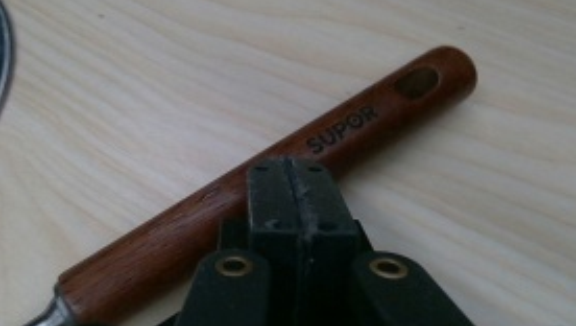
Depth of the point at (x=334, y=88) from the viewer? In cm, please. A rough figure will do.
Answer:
It's about 15 centimetres away.
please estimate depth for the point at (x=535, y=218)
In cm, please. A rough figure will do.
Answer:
About 13 centimetres from the camera.
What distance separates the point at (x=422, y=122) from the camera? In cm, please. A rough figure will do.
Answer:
I'd say 14 centimetres.
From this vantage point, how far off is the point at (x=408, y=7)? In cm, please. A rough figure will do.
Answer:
Looks like 17 centimetres.
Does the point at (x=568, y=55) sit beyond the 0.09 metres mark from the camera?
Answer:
Yes.
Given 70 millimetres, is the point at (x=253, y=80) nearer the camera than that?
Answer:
No.
